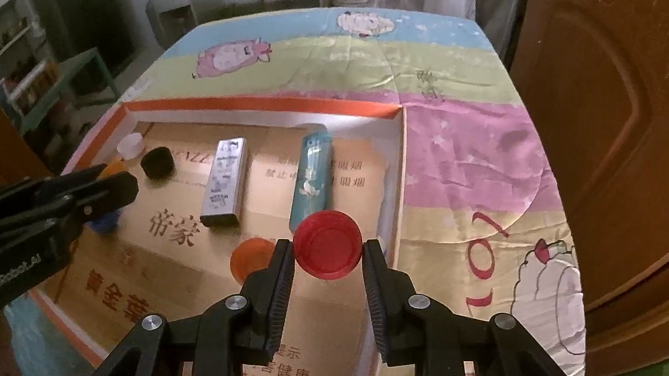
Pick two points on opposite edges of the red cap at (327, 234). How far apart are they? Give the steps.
Physical size ≈ 3.0 cm
Edge pixels: (327, 210), (327, 279)
Size in the image = 279 - 210 = 69 px
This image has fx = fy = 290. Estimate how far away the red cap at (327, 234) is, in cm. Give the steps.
Distance from the camera = focal length × physical size / size in the image = 290 × 3.0 / 69 = 12.6 cm
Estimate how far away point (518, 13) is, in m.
0.736
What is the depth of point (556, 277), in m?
0.137
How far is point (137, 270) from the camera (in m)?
0.161
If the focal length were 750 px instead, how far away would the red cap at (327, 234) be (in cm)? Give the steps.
Distance from the camera = focal length × physical size / size in the image = 750 × 3.0 / 69 = 32.6 cm
